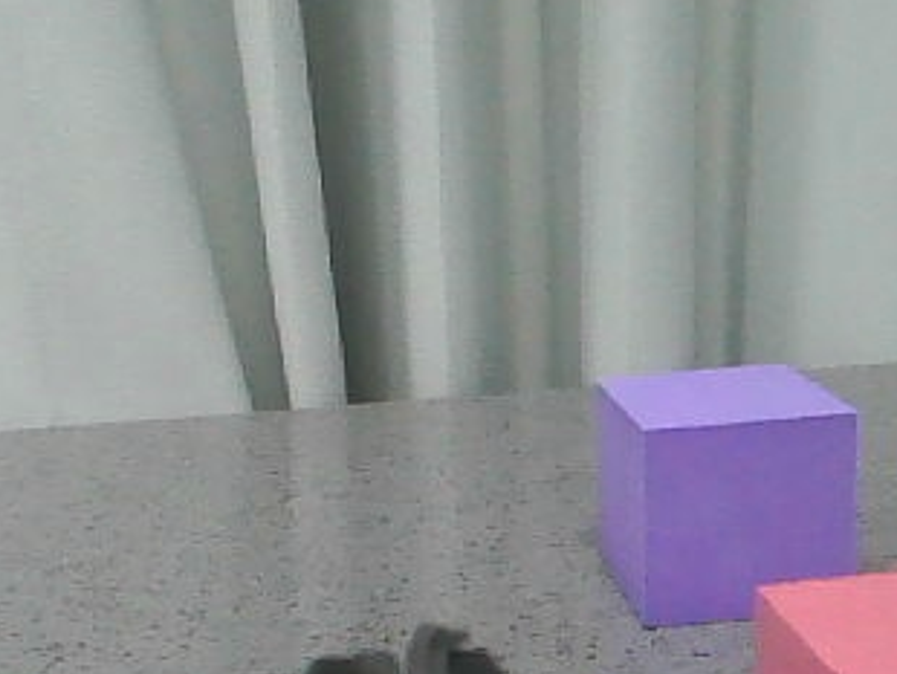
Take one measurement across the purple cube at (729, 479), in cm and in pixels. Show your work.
Real span: about 7.7 cm
Endpoints: (724, 370), (737, 618)
Span in pixels = sqrt((737 - 724)^2 + (618 - 370)^2) = 248 px
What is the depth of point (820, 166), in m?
0.666
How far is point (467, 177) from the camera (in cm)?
65.9
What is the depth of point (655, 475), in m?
0.395
